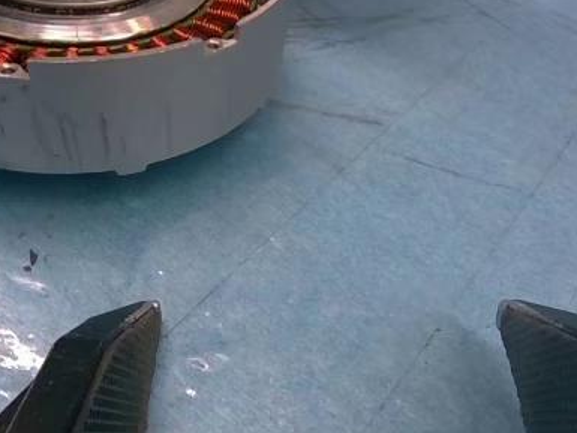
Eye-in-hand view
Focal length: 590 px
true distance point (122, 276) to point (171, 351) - 2 cm.
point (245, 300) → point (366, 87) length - 7 cm.
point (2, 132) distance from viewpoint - 10 cm.
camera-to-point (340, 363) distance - 10 cm.
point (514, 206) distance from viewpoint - 14 cm.
